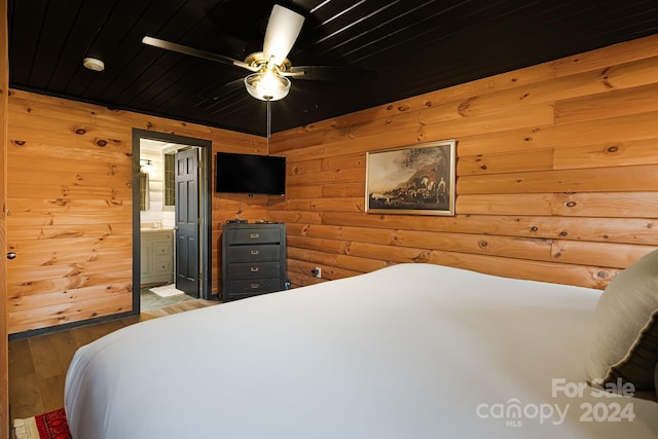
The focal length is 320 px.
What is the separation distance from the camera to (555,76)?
2232 millimetres

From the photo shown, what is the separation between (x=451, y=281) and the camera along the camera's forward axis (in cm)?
184

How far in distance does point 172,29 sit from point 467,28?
177 cm

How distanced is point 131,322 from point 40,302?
0.77 metres

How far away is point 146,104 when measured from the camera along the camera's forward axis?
10.8 feet

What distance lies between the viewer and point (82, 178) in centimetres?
317

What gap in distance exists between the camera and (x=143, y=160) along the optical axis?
525 cm

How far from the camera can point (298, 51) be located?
2.15 m

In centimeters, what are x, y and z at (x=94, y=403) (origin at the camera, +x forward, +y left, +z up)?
(85, 62, -48)

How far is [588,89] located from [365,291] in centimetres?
199

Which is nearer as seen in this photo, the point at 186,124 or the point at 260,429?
the point at 260,429

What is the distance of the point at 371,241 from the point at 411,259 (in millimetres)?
494

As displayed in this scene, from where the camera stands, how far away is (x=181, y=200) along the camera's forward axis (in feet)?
14.7

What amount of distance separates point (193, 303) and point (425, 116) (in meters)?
3.37

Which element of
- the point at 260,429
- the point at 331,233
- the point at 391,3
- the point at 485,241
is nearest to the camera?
the point at 260,429

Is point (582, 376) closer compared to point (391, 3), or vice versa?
point (582, 376)

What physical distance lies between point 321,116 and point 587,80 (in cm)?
243

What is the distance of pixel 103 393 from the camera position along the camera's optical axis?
838mm

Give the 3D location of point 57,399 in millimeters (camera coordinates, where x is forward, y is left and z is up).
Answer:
(1997, 1684, -1114)

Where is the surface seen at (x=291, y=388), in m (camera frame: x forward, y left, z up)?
(0.77, 0.09, -0.40)

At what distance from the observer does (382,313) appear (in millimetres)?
1322

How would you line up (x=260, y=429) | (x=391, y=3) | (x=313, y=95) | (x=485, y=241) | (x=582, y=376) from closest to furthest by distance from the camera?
(x=260, y=429), (x=582, y=376), (x=391, y=3), (x=485, y=241), (x=313, y=95)
